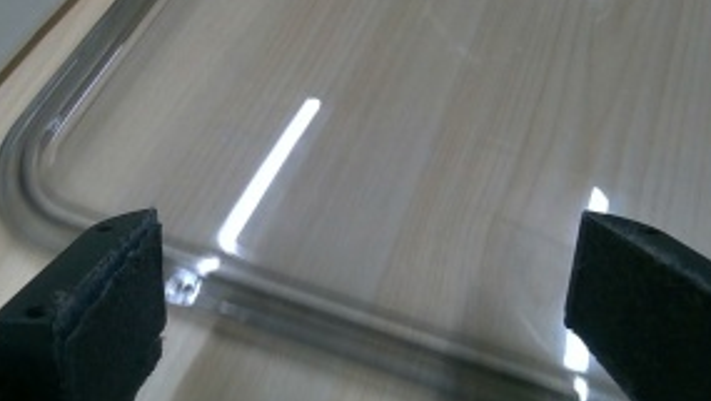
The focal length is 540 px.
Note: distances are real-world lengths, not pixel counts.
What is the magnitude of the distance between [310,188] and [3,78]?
9.4 cm

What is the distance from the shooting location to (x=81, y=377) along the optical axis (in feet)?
0.200

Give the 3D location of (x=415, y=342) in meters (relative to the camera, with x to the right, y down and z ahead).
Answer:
(0.013, 0.030, 0.116)

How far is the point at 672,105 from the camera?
0.506ft

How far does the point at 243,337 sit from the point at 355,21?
0.101 metres

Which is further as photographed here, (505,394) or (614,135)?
(614,135)

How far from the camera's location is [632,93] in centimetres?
15.6

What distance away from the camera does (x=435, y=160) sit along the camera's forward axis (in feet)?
0.461

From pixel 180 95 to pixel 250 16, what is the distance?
0.037m

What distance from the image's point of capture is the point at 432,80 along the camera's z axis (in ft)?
0.508

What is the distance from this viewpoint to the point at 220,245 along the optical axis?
125 millimetres

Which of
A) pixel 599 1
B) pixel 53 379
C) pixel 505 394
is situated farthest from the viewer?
pixel 599 1

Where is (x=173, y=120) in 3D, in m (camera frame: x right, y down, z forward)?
(-0.049, -0.021, 0.142)

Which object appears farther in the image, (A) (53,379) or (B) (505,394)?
(B) (505,394)

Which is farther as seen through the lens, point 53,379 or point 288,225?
point 288,225

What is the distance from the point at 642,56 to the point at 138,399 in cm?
16.2

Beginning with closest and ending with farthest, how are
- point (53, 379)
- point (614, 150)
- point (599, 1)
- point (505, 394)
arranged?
point (53, 379)
point (505, 394)
point (614, 150)
point (599, 1)

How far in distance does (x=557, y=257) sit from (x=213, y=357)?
0.265 feet

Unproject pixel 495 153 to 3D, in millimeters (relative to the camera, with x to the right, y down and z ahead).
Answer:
(36, -12, 143)

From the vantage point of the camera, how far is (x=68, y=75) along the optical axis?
0.148 meters

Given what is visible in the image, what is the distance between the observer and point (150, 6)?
0.538 ft

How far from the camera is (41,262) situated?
12.0 centimetres

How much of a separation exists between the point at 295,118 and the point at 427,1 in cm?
6.2
